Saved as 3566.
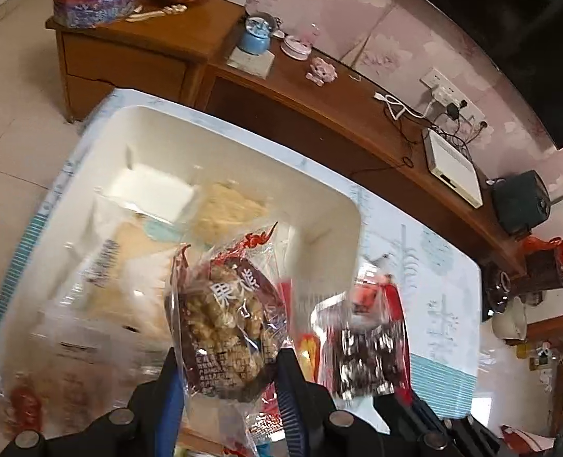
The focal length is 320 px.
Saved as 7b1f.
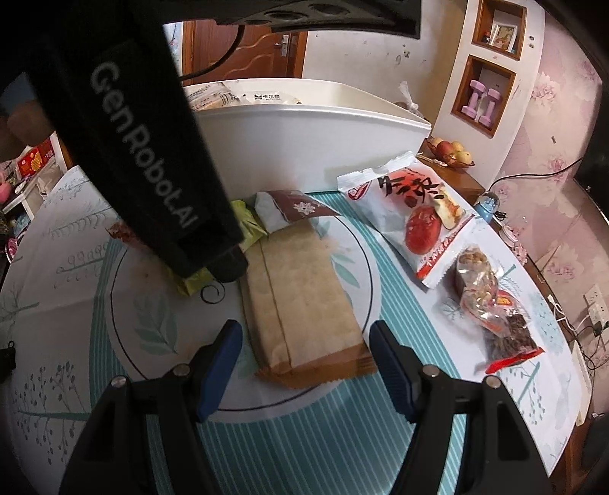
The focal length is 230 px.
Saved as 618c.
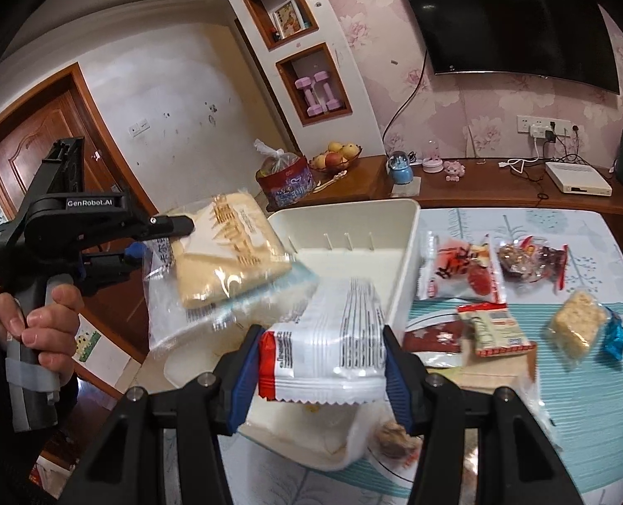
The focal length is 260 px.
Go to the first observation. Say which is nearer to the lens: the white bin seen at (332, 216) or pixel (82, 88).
The white bin seen at (332, 216).
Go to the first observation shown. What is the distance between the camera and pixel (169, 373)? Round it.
9 centimeters.
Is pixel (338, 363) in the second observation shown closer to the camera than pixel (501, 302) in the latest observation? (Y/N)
Y.
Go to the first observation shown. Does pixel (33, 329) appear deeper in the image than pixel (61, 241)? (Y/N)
N.
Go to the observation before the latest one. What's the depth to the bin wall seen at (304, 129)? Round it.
16 centimeters.
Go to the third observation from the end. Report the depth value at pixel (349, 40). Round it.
108 centimeters.
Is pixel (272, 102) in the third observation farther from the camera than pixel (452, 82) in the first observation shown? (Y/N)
Y.
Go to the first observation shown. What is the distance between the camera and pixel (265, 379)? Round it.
10 centimeters.
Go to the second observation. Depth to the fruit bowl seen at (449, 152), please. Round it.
78 centimeters.
